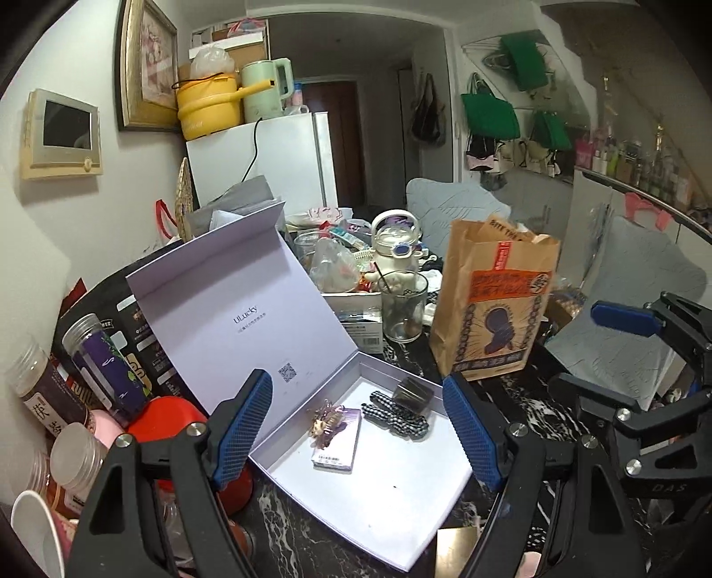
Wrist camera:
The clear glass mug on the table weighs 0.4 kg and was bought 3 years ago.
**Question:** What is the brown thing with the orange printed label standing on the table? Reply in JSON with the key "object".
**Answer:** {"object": "paper bag"}

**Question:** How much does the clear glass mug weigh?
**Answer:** 0.4 kg

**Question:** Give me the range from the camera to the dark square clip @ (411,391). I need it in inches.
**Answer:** 12.8 inches

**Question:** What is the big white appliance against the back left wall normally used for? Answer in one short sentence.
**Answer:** It is normally used to keep food and drinks cold.

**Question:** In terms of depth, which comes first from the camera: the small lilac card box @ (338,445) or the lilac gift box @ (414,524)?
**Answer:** the lilac gift box

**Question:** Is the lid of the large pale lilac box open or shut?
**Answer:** It is open.

